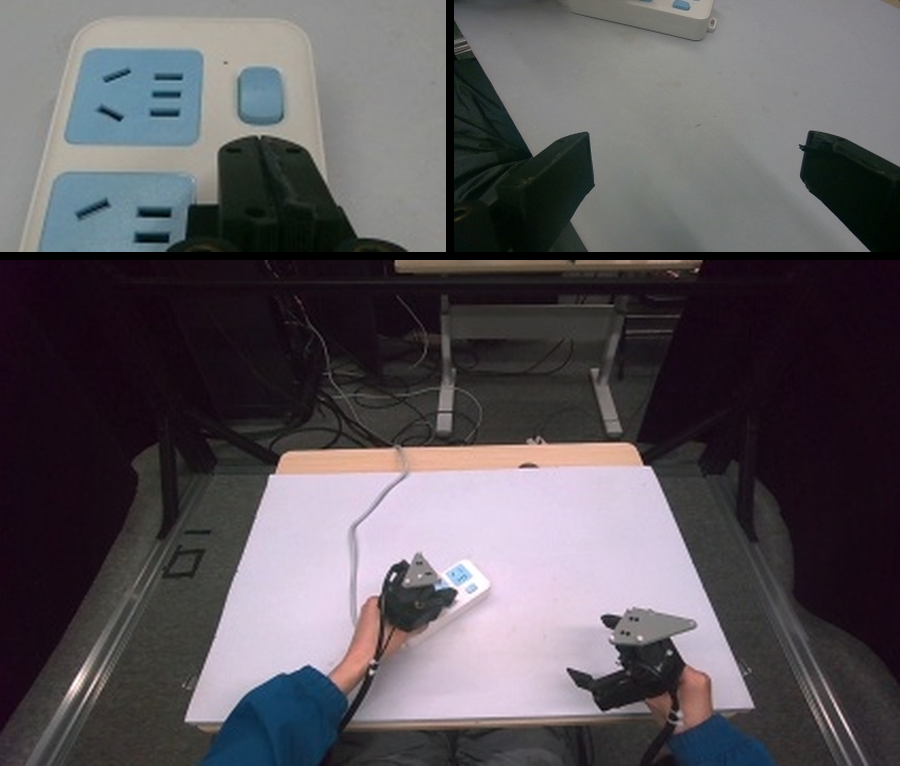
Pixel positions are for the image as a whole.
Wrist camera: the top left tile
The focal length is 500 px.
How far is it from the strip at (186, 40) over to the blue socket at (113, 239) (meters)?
0.064 m
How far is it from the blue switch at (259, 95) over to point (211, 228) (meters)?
0.053 m
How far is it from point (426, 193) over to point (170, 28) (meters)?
0.090 m
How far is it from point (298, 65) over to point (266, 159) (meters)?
0.050 m
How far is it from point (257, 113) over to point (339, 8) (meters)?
0.088 m
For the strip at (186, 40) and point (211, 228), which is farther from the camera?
The strip at (186, 40)
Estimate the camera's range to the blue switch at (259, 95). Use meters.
0.131 m
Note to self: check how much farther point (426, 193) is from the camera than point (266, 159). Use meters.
0.049 m
